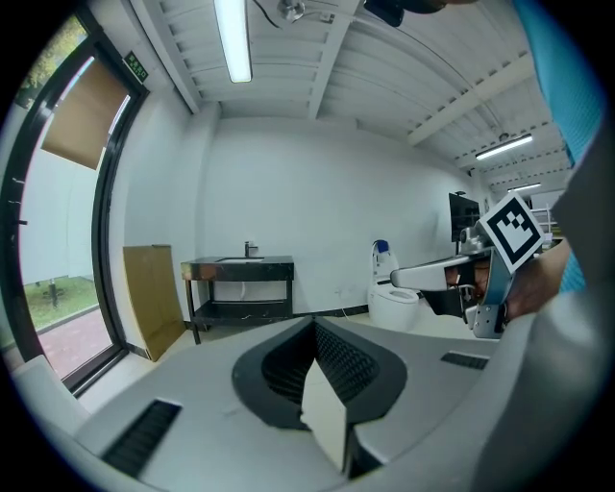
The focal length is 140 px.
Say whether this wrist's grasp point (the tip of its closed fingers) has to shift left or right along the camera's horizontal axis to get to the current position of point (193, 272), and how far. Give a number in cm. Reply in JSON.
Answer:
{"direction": "left", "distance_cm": 105.3}

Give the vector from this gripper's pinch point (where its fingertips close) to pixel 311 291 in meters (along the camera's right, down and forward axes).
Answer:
(0.007, 0.585, 1.705)

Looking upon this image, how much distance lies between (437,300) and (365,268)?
1.905 meters

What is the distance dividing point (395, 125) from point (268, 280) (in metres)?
3.015

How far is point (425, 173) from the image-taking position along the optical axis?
7.020 ft

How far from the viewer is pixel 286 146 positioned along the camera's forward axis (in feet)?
5.595

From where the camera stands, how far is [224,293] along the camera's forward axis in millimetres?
1595

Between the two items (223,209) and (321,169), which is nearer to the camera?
(223,209)

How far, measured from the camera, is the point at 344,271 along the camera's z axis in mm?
1885

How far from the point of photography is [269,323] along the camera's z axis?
1215 millimetres

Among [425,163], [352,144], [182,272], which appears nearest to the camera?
[182,272]

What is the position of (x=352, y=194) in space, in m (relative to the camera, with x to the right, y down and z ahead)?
(0.564, -0.652, 1.877)

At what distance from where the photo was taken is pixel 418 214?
2.106 meters

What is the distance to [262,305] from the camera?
1.502m

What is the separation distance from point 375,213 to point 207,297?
2.493 m

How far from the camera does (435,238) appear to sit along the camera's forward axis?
2204 mm

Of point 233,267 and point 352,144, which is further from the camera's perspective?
point 352,144

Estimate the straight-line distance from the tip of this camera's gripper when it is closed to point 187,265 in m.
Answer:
1.472

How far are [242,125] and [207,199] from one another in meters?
1.151

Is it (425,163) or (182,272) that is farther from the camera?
(425,163)

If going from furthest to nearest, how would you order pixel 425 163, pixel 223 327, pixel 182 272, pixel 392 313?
pixel 425 163 > pixel 223 327 > pixel 392 313 > pixel 182 272

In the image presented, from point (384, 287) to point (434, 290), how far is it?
1737 mm

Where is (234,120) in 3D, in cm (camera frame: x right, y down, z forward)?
(-107.7, -173.8, 156.0)

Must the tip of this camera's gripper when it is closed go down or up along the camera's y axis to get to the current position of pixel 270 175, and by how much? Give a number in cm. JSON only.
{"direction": "up", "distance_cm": 89.4}

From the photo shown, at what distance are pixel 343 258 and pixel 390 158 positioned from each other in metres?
1.818

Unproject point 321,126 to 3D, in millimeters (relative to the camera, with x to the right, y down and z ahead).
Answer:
(157, -1693, 1778)

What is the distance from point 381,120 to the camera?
1.808m
